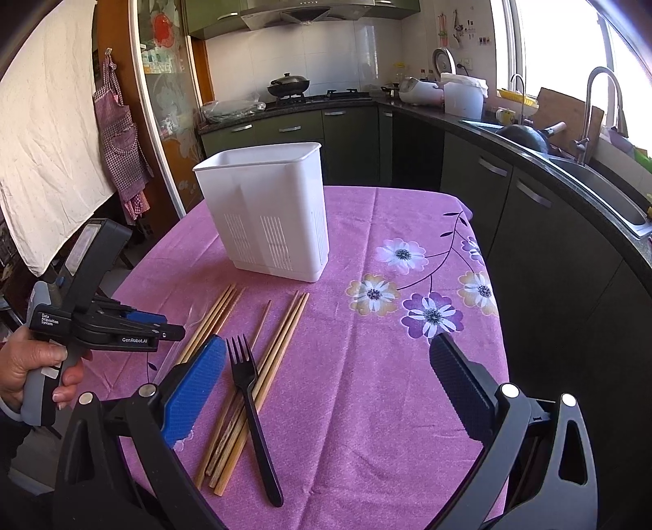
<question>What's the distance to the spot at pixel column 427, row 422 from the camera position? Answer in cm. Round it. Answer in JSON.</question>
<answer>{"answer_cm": 17}</answer>
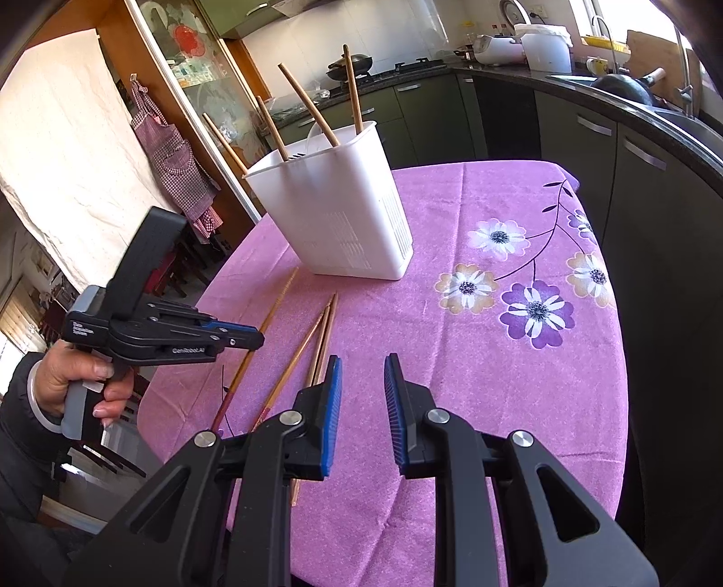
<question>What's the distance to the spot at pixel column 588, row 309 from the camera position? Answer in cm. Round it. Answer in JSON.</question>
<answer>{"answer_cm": 19}</answer>
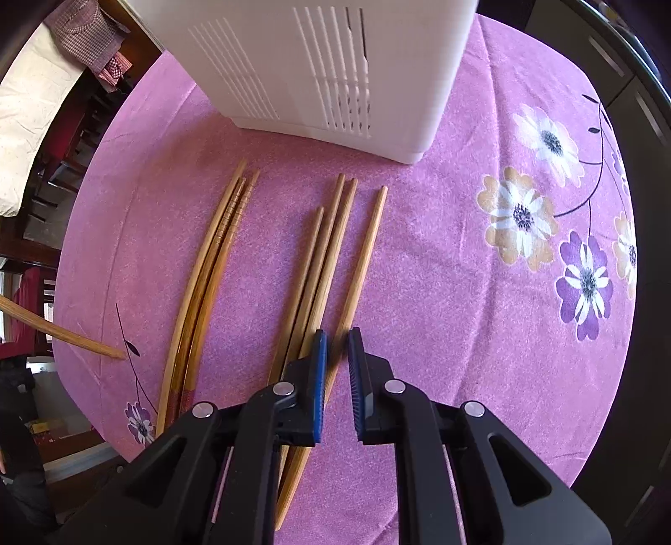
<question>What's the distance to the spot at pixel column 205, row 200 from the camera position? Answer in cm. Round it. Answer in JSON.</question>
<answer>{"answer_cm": 15}</answer>
